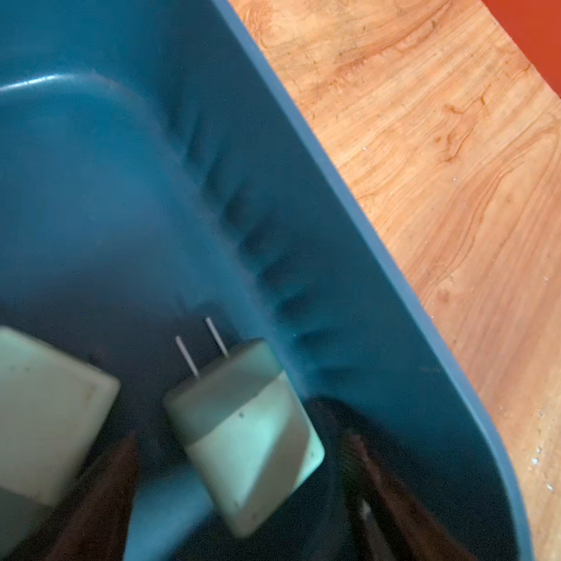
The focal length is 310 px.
From the fingertips, the nearer of the dark blue plastic bin seen at (219, 170) and the mint-green cube plug seen at (249, 427) is the mint-green cube plug.
